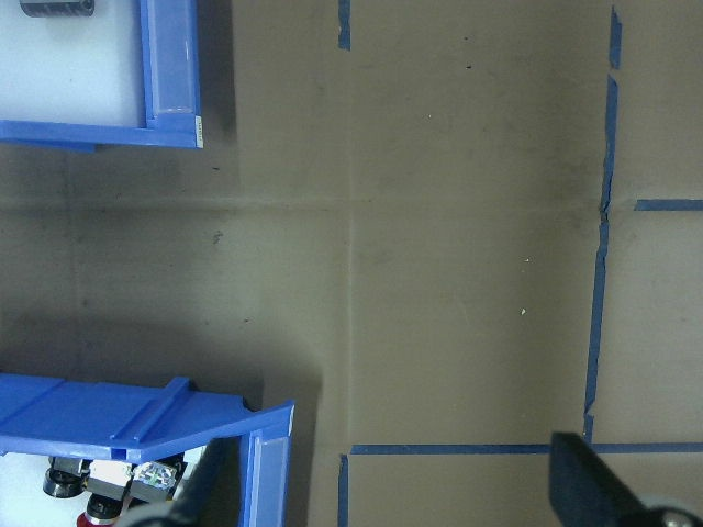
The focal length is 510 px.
- Checking: how far is pixel 580,240 from my camera right now?
- 46.7 cm
- What's the z-distance of pixel 276,493 from the camera?
- 42.6 cm
- Estimate the camera's range to pixel 640,417.
- 49.4 cm
- At what distance from the camera does pixel 62,506 appear?
- 47.4 cm
- distance camera pixel 546,168
- 45.7 cm
